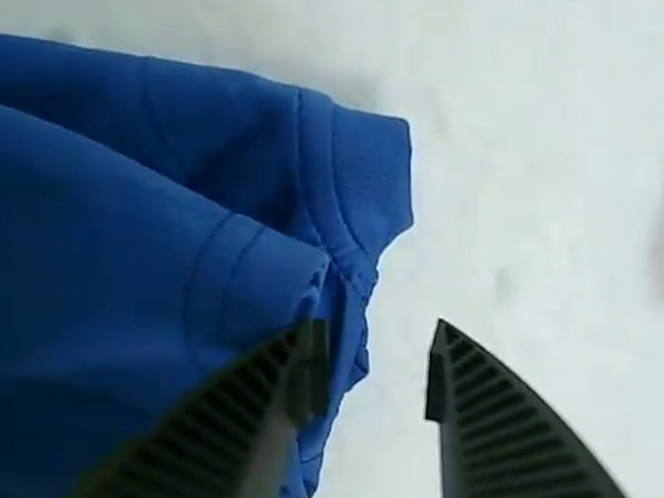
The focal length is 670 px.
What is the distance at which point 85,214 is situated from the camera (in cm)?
13.1

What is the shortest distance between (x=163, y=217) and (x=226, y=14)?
0.187 ft

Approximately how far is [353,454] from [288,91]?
109 mm

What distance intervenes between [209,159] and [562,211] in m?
0.087

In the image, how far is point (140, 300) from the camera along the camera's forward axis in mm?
132

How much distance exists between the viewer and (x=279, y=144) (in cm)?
14.5

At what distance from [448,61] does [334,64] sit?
27mm

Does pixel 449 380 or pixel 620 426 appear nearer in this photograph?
pixel 449 380

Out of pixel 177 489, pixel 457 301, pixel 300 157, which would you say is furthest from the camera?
pixel 457 301

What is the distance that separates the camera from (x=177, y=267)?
0.130 meters

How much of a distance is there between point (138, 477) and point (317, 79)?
0.103 m

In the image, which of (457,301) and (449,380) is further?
(457,301)

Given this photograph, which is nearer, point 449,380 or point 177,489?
point 177,489

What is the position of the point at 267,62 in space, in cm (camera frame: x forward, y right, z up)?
(16.1, -1.5, 4.5)

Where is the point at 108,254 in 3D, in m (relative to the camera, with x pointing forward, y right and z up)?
(0.132, -0.043, -0.001)

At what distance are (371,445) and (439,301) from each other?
5.0 centimetres

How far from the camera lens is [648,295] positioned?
0.562 feet

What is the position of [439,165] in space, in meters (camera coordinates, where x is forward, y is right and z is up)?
(0.165, 0.027, 0.021)

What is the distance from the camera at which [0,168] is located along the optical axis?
0.133 m

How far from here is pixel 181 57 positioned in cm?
16.3

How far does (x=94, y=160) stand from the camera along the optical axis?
13.2cm

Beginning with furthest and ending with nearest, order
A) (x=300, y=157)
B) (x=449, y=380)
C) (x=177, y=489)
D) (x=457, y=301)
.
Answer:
(x=457, y=301) > (x=300, y=157) > (x=449, y=380) > (x=177, y=489)

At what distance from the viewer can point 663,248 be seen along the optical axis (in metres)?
0.167
